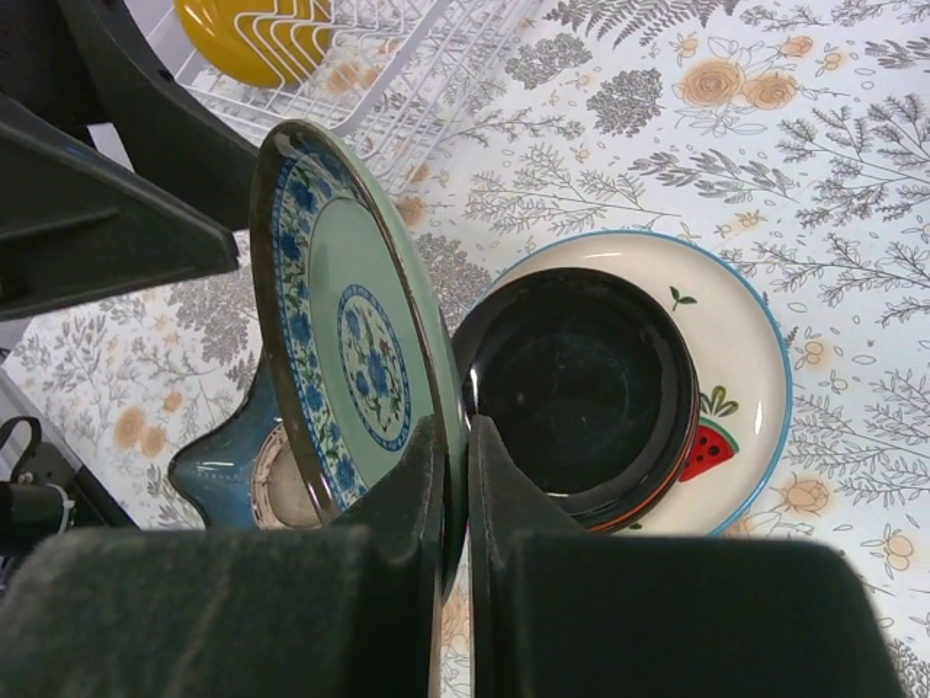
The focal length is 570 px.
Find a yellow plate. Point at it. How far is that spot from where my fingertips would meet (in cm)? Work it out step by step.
Where the fingertips would meet: at (460, 429), depth ~ 14.9 cm
Yellow plate: at (269, 50), depth ~ 56.2 cm
Ahead = object depth - fingertip depth = 56.2 - 14.9 = 41.3 cm
Right of the fingertips ~ -19.3 cm
Down from the fingertips ~ -32.2 cm
Total distance = sqrt(ahead**2 + right**2 + down**2) = sqrt(41.3**2 + (-19.3)**2 + (-32.2)**2) = 55.8 cm
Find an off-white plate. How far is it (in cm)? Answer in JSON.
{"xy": [728, 326], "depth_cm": 32.6}
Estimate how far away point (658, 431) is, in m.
0.286
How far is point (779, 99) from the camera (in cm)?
38.2
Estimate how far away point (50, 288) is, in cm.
17.7
